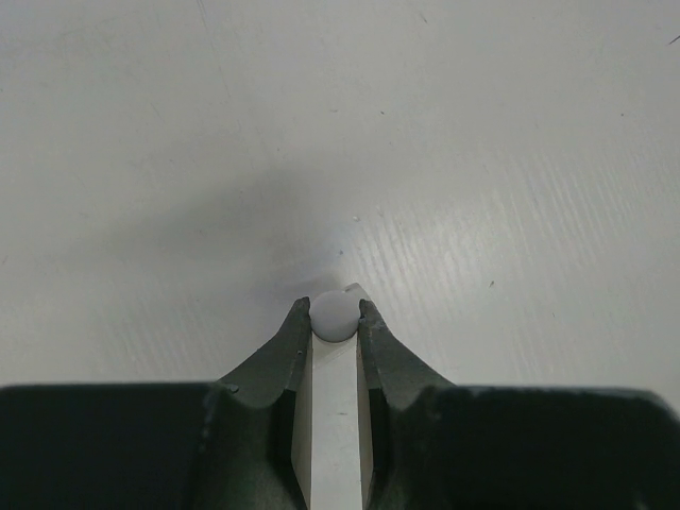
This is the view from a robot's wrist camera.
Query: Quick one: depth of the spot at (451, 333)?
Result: I'd say 21.1 centimeters.
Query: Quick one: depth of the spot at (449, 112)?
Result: I'd say 21.3 centimeters.
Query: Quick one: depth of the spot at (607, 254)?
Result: I'd say 21.5 centimeters.
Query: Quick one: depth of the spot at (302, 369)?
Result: I'd say 8.8 centimeters.
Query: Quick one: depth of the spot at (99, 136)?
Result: I'd say 20.4 centimeters.
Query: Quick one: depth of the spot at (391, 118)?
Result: I'd say 21.1 centimeters.
